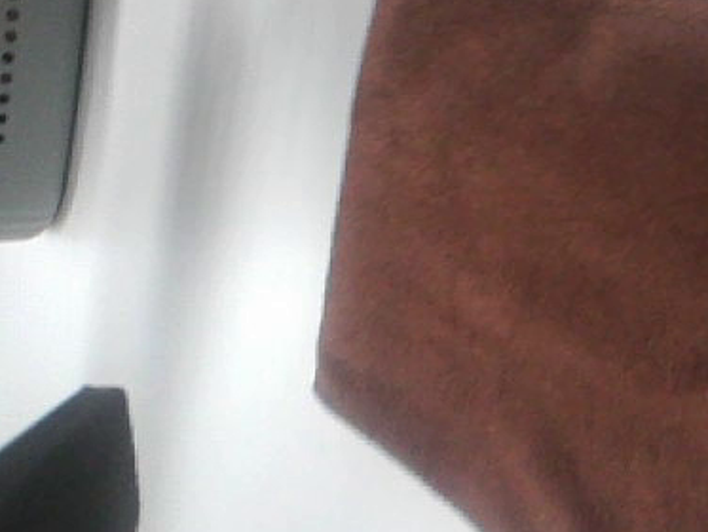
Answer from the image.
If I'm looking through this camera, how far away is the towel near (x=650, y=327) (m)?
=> 0.159
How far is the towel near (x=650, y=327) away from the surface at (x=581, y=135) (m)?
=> 0.038
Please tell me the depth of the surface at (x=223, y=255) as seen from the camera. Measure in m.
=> 0.285
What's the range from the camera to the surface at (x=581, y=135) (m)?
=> 0.172
